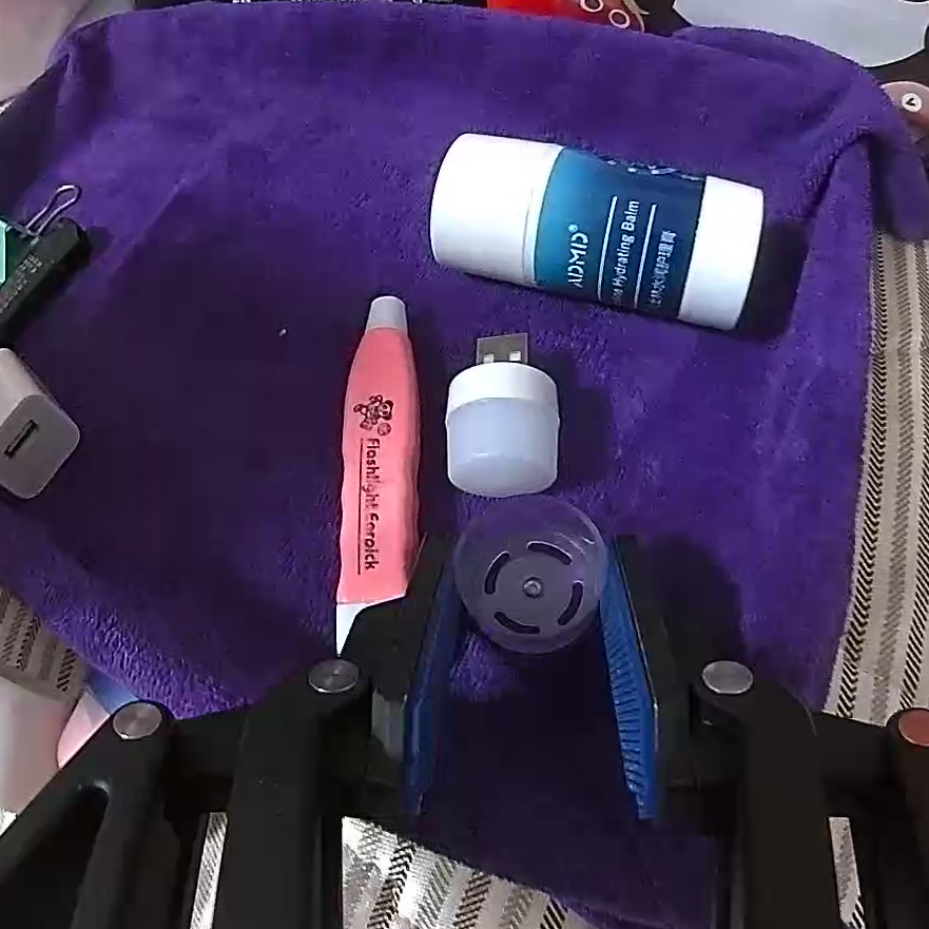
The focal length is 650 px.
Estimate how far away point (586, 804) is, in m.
0.104
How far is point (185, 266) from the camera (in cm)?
17.7
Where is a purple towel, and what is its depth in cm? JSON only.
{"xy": [266, 116], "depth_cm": 21.2}
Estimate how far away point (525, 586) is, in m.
0.115
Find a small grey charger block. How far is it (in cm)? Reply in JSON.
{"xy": [15, 434], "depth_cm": 12.5}
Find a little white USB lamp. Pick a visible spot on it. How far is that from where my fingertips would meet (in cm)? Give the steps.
Where the fingertips would meet: pixel (537, 568), depth ≈ 12.9 cm
Little white USB lamp: pixel (500, 424), depth ≈ 12.4 cm
Ahead = object depth − fingertip depth = 12.4 − 12.9 = -0.5 cm
Right of the fingertips ≈ -0.7 cm
Down from the fingertips ≈ -3.0 cm
Total distance = √(ahead² + right² + down²) = √((-0.5)² + (-0.7)² + (-3.0)²) = 3.1 cm
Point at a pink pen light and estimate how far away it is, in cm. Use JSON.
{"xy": [379, 448], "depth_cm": 13.1}
